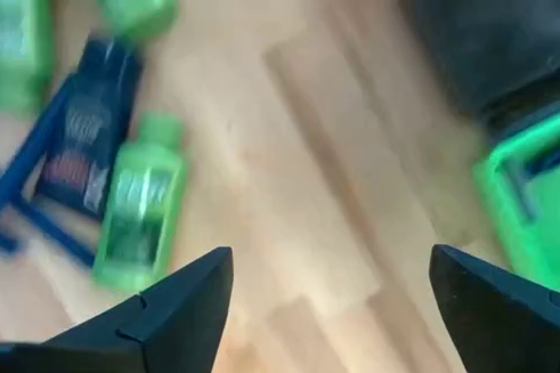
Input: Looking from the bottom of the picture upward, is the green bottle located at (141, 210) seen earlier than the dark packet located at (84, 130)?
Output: yes
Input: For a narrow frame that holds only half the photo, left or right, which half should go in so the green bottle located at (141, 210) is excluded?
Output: right
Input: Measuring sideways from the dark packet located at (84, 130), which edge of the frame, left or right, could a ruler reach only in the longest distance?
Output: right
